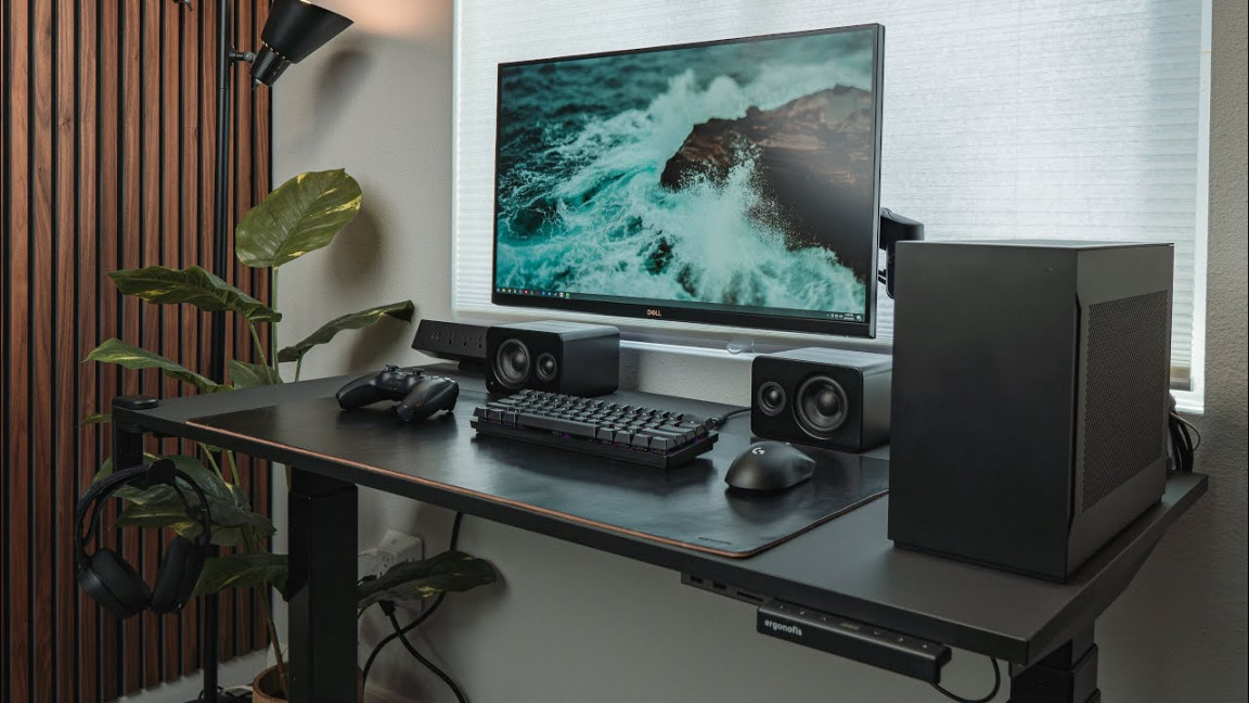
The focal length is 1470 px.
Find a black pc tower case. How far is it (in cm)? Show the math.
Pixel: (1027, 397)
Edges: (989, 564), (1061, 244)
Size in the image = √((1061 − 989)² + (564 − 244)²) = 328 px
Real size ≈ 31.3 cm
Distance = focal length × real size ÷ size in the image = 1470 × 31.3 ÷ 328 = 140.3 cm
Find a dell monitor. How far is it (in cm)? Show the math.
Pixel: (695, 182)
Edges: (496, 190), (878, 171)
Size in the image = √((878 − 496)² + (190 − 171)²) = 382 px
Real size ≈ 50.1 cm
Distance = focal length × real size ÷ size in the image = 1470 × 50.1 ÷ 382 = 192.8 cm
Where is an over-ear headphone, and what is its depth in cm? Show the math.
Pixel: (117, 571)
Edges: (128, 617), (155, 460)
Size in the image = √((155 − 128)² + (617 − 460)²) = 159 px
Real size ≈ 20.0 cm
Distance = focal length × real size ÷ size in the image = 1470 × 20.0 ÷ 159 = 184.9 cm
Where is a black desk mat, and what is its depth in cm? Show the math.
Pixel: (574, 472)
Edges: (194, 422), (878, 497)
Size in the image = √((878 − 194)² + (497 − 422)²) = 688 px
Real size ≈ 78.2 cm
Distance = focal length × real size ÷ size in the image = 1470 × 78.2 ÷ 688 = 167.1 cm
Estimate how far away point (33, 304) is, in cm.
253.1
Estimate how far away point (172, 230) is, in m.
2.751
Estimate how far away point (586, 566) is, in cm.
238.4
